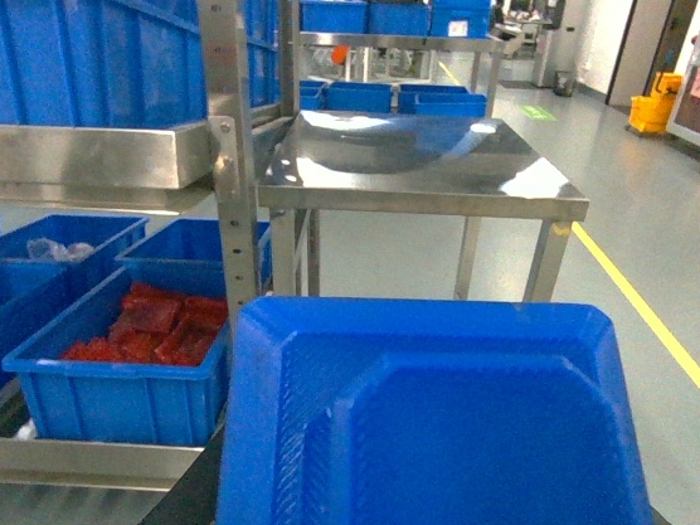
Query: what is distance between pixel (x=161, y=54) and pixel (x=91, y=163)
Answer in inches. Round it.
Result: It's about 10 in.
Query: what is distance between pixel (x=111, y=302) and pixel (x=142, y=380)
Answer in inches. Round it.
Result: It's about 16 in.
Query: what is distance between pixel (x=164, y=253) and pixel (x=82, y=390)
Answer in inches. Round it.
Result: It's about 29 in.
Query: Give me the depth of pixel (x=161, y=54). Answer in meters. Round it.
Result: Roughly 0.78 m.
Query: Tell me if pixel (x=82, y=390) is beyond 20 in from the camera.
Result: yes
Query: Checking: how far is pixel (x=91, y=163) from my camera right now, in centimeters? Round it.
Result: Maybe 62 cm.
